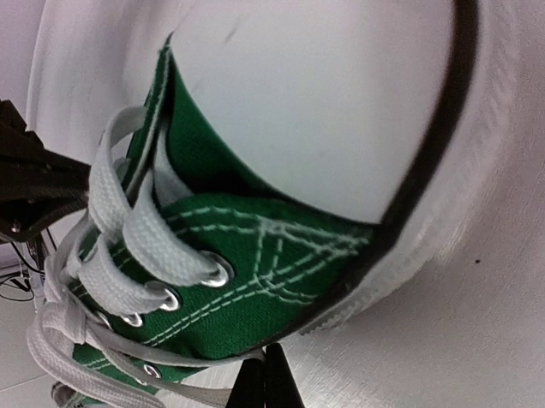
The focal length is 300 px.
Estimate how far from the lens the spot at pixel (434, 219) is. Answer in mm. 67 mm.
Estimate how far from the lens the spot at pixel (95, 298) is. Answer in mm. 63 mm.
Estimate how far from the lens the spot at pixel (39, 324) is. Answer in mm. 68 mm.
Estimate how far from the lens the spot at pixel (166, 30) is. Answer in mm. 119 mm.
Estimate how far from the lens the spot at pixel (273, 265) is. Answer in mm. 47 mm.
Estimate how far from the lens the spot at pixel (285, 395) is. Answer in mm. 62 mm.
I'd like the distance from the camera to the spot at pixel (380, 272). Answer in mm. 76 mm.
